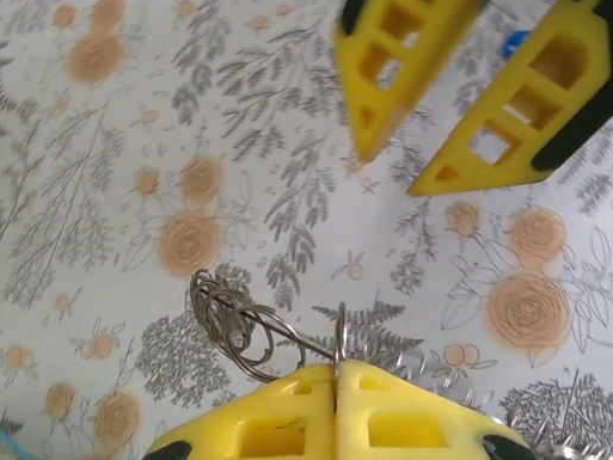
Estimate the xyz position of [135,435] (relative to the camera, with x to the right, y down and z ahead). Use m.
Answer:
(-0.094, 0.113, 0.262)

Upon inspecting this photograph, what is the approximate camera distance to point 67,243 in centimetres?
30.8

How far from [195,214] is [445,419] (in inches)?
9.58

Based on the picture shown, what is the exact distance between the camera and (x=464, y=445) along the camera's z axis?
61 millimetres

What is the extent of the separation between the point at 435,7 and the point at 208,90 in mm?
234

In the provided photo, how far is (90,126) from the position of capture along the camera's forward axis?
331mm

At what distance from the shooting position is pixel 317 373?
0.086 meters

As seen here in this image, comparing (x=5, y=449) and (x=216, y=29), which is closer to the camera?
(x=5, y=449)

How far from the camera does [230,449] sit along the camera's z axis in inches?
2.58

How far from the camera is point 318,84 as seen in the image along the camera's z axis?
0.972ft

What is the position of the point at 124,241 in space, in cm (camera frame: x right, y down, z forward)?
(-11.4, 0.7, 29.8)

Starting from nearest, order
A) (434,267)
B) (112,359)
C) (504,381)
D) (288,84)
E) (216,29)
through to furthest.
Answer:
1. (504,381)
2. (434,267)
3. (112,359)
4. (288,84)
5. (216,29)

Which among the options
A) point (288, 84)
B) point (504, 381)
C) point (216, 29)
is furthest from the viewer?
point (216, 29)

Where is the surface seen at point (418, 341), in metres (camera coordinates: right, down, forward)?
(0.058, 0.057, 0.240)

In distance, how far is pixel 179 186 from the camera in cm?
30.0

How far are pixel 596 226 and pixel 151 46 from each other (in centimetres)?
31.3

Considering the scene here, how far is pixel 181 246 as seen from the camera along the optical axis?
0.288m

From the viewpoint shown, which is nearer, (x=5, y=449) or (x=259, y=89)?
(x=5, y=449)

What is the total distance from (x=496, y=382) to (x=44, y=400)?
254mm

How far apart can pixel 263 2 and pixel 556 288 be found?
0.265m

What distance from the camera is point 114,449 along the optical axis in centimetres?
26.3

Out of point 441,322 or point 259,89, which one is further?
point 259,89
